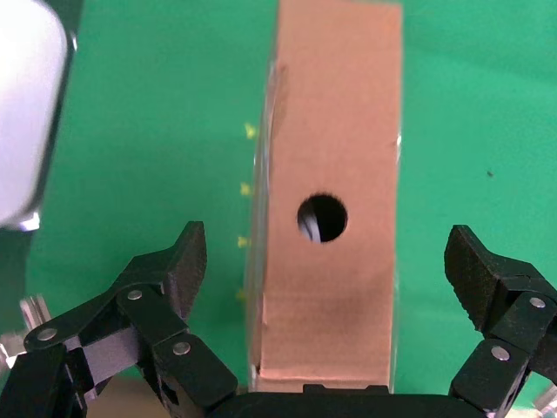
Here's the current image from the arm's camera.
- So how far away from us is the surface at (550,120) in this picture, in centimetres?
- 39.4 cm
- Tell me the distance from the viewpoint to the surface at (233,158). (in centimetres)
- 37.4 cm
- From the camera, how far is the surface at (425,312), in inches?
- 14.8 in
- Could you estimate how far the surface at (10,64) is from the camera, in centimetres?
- 37.4 cm
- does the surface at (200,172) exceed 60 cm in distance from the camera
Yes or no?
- no
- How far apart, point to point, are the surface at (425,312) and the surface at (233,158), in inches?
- 9.7 in
